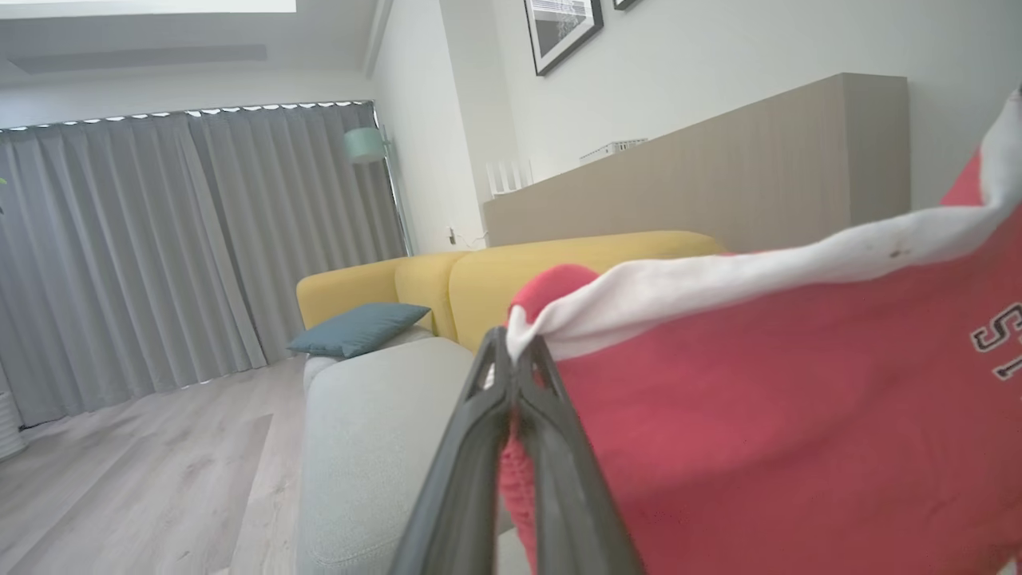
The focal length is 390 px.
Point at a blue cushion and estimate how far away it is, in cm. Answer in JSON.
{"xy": [359, 327], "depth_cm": 166.7}
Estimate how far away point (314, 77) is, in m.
3.25
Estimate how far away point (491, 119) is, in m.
1.94
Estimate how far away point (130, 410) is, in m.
2.61
